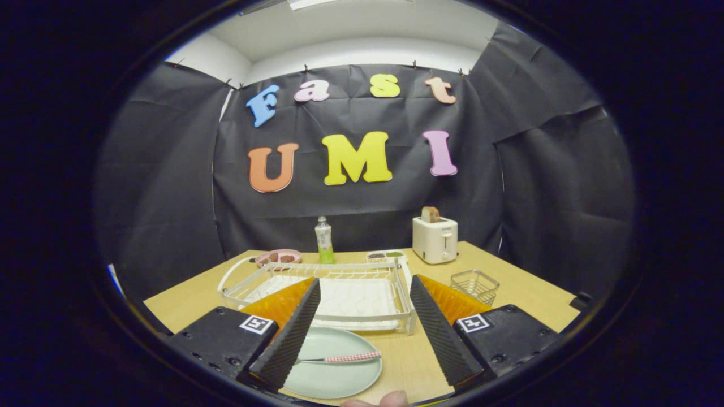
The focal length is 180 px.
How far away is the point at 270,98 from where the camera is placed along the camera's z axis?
89.0 centimetres

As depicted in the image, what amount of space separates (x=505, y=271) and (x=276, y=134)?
1.345 meters

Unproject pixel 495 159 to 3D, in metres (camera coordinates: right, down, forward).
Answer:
(0.814, -0.349, 0.905)

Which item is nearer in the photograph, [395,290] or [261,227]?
[395,290]

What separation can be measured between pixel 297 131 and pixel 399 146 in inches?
23.77

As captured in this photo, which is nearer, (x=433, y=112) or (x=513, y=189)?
(x=513, y=189)

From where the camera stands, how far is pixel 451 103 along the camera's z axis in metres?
0.935

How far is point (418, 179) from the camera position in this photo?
955 millimetres

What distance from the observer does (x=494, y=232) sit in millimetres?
942

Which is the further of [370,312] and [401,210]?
[401,210]

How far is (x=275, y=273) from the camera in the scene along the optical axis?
0.532 meters

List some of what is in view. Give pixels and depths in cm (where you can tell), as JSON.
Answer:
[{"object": "white dish rack", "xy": [339, 294], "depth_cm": 42.5}, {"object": "pale green plate", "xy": [334, 367]}, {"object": "bread slice", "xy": [431, 214], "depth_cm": 70.9}]

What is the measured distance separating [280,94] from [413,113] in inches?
35.92

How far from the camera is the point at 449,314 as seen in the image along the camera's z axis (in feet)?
0.263

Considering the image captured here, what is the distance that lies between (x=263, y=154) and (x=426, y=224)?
3.215 ft

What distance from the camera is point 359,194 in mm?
957

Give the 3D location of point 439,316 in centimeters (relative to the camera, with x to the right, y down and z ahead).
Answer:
(4.0, 7.0, 7.8)

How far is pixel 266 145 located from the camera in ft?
3.004
